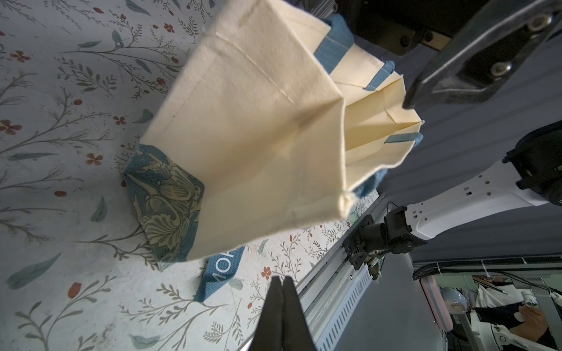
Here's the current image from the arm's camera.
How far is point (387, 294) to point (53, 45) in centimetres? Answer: ~78.7 cm
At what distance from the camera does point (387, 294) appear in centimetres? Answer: ~55.3 cm
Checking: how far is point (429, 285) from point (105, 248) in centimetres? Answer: ~93.6 cm
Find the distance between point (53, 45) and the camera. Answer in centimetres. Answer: ~21.9 cm
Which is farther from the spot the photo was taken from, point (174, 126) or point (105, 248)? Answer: point (105, 248)
